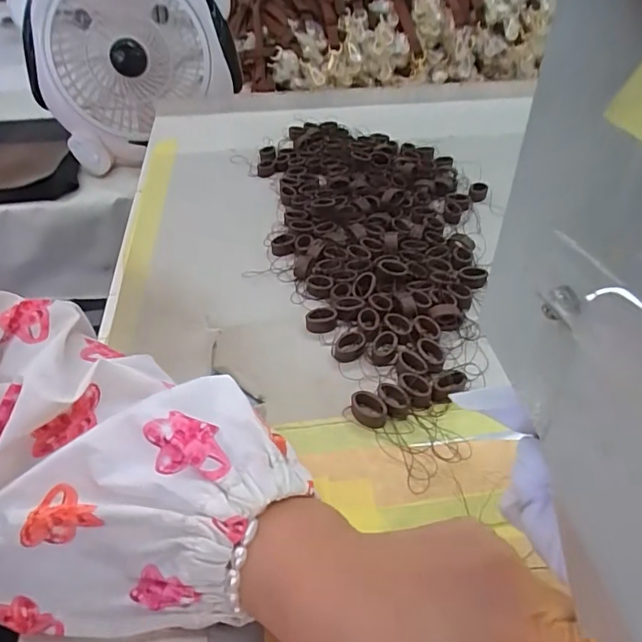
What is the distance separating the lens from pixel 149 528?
185 millimetres

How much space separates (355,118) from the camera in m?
0.668

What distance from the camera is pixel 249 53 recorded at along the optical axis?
0.947 m

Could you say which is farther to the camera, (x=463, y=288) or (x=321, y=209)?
(x=321, y=209)

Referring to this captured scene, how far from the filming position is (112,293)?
377 millimetres

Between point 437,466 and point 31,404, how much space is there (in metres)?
0.185

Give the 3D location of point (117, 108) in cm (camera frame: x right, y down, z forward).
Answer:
(-27.8, -29.0, 69.6)

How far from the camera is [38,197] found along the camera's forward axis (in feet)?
2.097

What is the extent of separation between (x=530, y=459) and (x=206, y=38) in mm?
629

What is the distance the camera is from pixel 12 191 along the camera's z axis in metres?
0.653

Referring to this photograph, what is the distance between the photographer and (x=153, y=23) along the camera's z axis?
59.0cm

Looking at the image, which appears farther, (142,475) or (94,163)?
(94,163)

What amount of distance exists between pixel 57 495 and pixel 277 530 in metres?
0.084

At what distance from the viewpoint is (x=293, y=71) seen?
85.7 centimetres

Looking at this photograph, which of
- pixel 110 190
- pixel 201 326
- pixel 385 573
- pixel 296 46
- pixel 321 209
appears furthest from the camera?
pixel 296 46

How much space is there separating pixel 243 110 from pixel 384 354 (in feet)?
1.554

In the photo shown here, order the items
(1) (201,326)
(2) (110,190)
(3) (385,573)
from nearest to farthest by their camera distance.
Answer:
(3) (385,573) < (1) (201,326) < (2) (110,190)

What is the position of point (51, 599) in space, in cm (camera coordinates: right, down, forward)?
(-10.3, 10.6, 19.4)

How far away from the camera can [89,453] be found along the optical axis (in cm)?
19.3

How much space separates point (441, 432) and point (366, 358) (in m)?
0.064

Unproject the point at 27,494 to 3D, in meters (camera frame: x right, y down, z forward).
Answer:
(-0.110, 0.065, 0.191)

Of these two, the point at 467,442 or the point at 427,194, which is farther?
the point at 427,194

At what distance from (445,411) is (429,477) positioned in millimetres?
43
